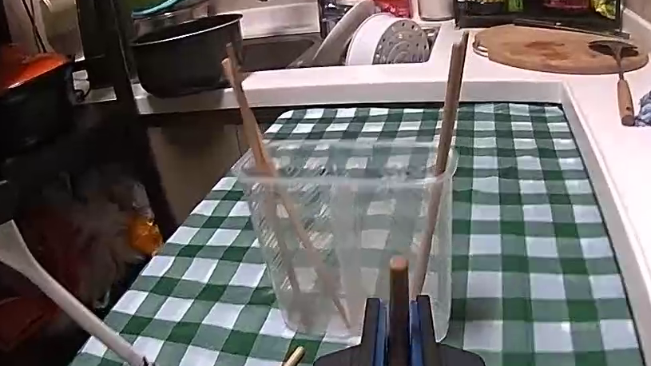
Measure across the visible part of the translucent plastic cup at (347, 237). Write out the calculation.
Actual span ≈ 14.4 cm
Opposite edges: (257, 236), (450, 239)
Apparent span = √((450 − 257)² + (239 − 236)²) = 193 px
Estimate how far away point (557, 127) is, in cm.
72.2
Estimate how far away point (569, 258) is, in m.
0.457
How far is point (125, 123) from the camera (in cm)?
88.2
